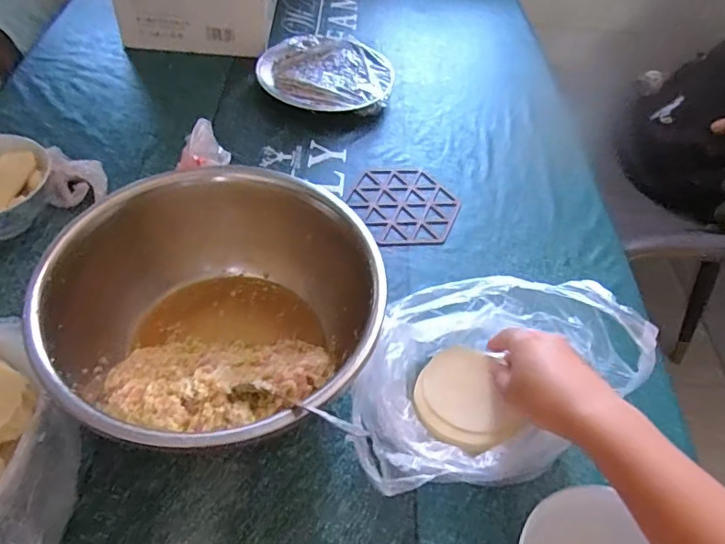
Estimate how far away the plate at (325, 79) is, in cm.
78.1
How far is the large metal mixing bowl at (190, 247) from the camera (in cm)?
44.5
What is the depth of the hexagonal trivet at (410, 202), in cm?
63.5
